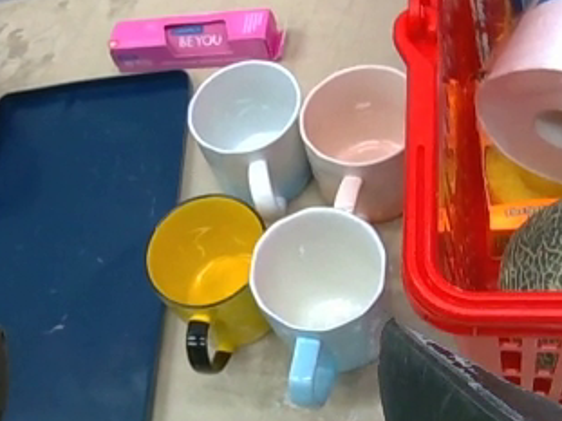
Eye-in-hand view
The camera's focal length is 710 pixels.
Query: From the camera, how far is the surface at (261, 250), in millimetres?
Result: 443 millimetres
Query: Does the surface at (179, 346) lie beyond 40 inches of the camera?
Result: no
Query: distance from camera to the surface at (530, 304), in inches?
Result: 10.2 inches
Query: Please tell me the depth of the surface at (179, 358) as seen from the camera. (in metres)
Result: 0.537 metres
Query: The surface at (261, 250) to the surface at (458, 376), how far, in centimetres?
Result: 33.4 centimetres
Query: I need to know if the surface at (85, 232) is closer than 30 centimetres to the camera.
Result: no
